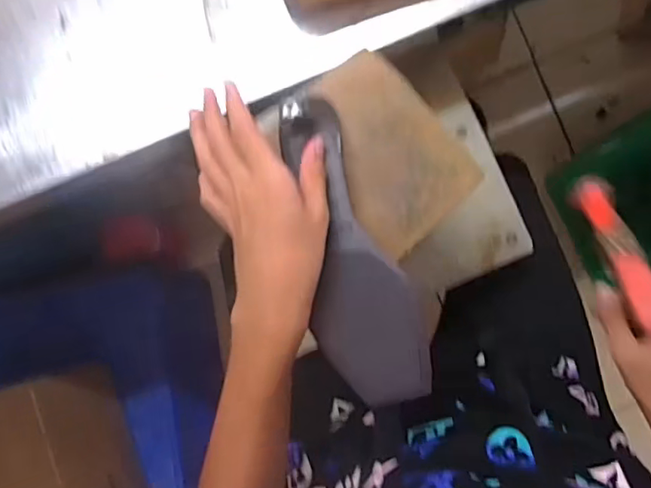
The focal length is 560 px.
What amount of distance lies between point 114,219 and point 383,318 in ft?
2.71

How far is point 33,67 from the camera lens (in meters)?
0.52

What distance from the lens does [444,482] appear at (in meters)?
0.35

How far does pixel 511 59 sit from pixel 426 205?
961mm

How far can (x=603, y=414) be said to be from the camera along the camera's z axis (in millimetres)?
569

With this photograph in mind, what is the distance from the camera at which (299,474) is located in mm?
541

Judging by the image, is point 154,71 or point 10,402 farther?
point 10,402

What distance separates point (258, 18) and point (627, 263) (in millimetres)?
370

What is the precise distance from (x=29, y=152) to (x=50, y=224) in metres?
0.61

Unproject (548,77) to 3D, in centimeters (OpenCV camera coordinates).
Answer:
(51.7, -38.6, 128.6)

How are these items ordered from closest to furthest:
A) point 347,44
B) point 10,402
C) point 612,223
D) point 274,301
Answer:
point 274,301
point 612,223
point 347,44
point 10,402

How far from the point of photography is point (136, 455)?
992 millimetres

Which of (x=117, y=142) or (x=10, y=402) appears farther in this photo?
(x=10, y=402)

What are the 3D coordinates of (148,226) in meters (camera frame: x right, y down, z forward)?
(-0.344, -0.035, 1.116)

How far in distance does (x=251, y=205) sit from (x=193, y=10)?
0.23m

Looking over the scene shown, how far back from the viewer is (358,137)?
0.45 m

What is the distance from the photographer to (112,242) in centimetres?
110.3

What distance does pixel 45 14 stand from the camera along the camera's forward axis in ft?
1.71

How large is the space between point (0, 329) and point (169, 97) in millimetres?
781

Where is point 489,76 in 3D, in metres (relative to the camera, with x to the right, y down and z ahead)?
(0.373, -0.380, 1.268)

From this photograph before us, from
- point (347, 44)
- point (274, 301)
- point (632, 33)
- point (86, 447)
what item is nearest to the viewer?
point (274, 301)

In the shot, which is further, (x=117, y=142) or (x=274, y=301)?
(x=117, y=142)

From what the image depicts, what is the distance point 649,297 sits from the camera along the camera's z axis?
0.38 metres
